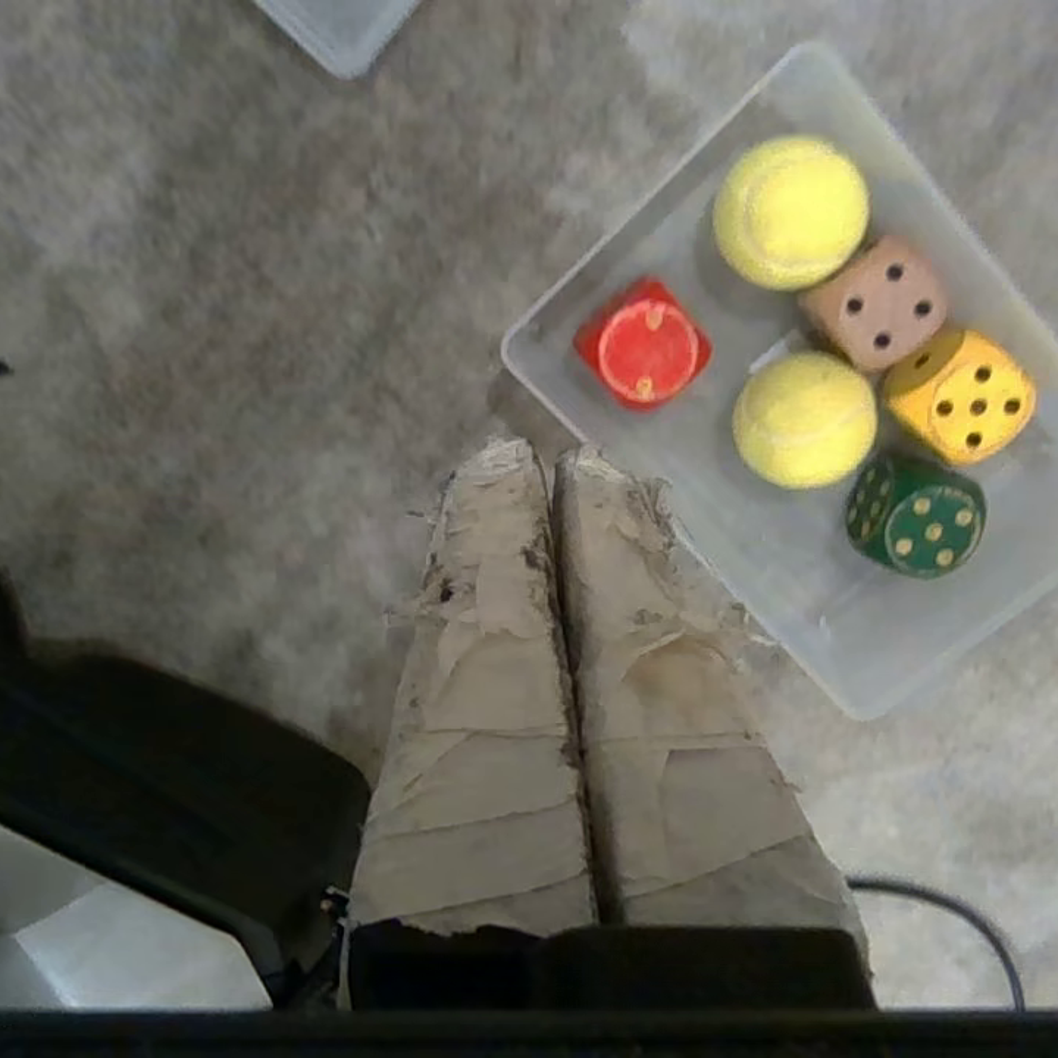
> Would the beige die go between two walls 3cm apart? Return a boolean. Don't guess: give "can't see it" if it isn't shown.
False
> What's the z-distance of the dark green die from the camera? Don't guess: give "can't see it" if it isn't shown.
The dark green die sits about 45.0cm away.
> Measure the width of the yellow die from the image. Don't guess: give "can't see it" if it isn't shown.
Maybe 5.2cm.
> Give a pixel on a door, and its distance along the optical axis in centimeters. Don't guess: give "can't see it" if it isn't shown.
can't see it
